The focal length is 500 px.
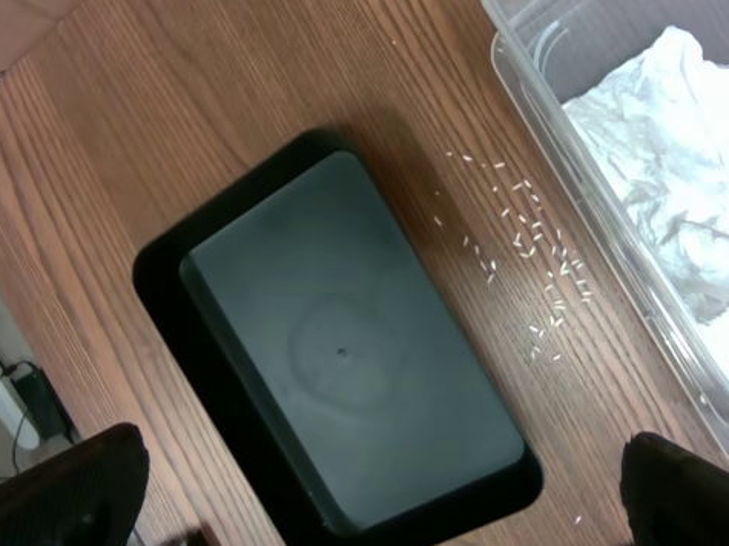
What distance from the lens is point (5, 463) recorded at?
65.98 inches

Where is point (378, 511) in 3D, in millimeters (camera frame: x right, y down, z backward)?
(11, 179, -372)

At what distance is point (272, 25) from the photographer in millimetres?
356

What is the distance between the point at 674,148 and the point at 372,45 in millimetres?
200

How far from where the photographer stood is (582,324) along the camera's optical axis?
321mm

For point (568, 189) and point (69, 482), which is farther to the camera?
point (568, 189)

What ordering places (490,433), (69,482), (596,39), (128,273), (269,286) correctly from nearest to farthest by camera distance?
(69,482) → (596,39) → (490,433) → (269,286) → (128,273)

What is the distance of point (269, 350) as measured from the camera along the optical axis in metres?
0.383

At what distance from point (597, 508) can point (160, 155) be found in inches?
16.10

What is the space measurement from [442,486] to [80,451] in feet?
1.048

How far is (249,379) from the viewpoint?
38.9 centimetres

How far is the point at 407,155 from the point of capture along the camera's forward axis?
340mm

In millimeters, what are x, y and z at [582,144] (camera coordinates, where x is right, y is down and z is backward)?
(109, -64, -244)

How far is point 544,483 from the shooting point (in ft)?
1.111

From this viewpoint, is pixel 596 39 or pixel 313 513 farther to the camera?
pixel 313 513

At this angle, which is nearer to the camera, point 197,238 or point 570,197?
point 570,197

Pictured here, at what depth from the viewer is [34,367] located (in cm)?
161.1

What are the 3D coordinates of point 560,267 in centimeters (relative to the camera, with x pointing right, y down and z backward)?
(12.9, -0.3, -32.0)

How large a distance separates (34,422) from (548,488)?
177.5 centimetres

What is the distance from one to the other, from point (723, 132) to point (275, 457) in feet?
1.174

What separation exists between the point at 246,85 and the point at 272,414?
247 mm

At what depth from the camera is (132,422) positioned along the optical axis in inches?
16.83

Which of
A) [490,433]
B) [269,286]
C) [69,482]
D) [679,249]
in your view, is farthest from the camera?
[269,286]
